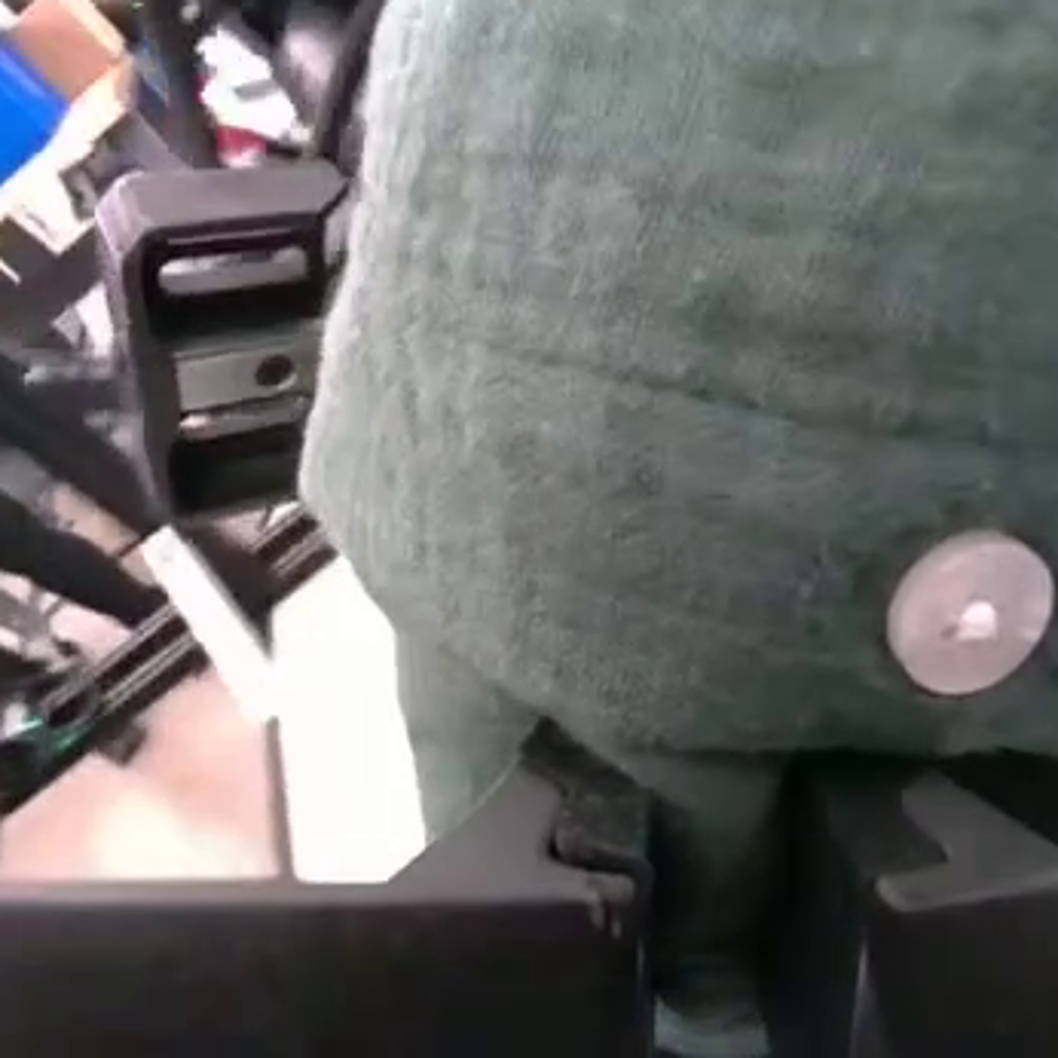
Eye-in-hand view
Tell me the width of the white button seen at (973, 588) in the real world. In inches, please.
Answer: 0.5 in
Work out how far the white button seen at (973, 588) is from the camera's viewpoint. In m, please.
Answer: 0.074 m
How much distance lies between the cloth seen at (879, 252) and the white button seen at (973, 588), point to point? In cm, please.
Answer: 2.6 cm
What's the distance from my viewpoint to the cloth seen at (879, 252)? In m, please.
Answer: 0.070 m
